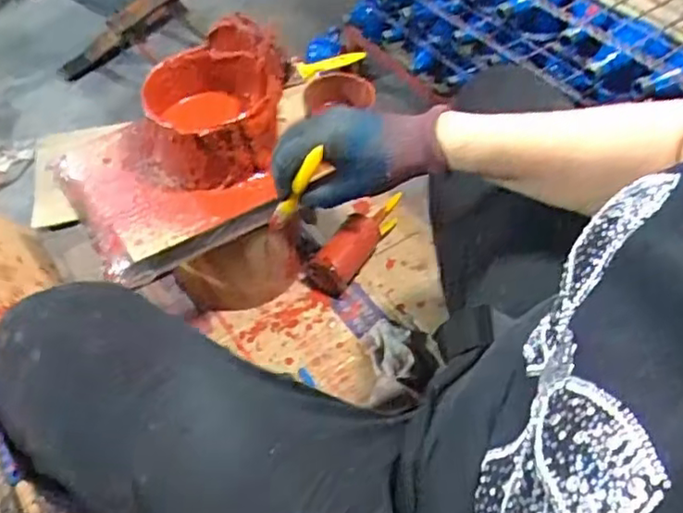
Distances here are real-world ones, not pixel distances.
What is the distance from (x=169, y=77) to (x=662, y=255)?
73.2cm

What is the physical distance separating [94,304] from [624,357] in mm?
343

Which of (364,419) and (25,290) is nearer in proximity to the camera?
(364,419)

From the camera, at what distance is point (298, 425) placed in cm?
43.9

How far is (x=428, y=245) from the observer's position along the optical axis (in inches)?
42.37

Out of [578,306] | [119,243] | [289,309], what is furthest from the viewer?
[289,309]

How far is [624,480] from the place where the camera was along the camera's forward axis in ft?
0.656

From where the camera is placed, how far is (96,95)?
1.436m

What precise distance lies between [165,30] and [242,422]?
1272mm

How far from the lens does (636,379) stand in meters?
0.228

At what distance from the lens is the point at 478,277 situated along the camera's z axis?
1.908 ft

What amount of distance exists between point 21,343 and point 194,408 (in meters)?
0.116

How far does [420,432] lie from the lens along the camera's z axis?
443mm

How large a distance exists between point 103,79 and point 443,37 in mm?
803

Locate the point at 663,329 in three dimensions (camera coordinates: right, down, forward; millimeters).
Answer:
(120, 27, 238)

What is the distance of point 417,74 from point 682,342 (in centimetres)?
99.4

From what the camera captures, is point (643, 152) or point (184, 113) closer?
point (643, 152)

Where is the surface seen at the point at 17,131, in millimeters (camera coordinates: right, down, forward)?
(-715, -274, 1400)

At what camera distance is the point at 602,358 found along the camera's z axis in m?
0.247

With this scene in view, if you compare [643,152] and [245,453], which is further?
[643,152]

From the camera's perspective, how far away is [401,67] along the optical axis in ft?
4.072

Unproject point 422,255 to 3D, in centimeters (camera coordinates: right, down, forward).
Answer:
(13.6, -0.2, 107.0)

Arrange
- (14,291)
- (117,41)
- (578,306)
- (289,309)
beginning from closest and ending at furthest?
(578,306) → (14,291) → (289,309) → (117,41)
